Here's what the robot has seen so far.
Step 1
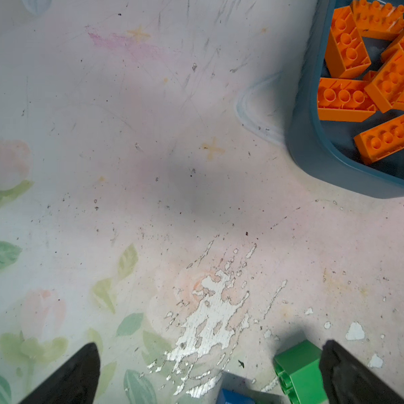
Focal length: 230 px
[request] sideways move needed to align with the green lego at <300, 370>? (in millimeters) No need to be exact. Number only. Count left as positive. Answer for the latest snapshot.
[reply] -79
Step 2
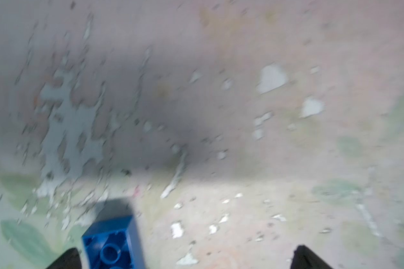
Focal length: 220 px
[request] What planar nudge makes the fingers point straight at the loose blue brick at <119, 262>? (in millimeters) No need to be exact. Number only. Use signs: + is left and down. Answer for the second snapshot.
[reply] 45, 57
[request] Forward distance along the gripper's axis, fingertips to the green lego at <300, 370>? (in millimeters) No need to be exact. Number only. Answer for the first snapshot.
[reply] 56
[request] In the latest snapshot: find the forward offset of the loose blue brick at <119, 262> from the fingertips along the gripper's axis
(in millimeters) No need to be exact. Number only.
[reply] 35
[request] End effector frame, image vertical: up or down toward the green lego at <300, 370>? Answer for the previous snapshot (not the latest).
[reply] down
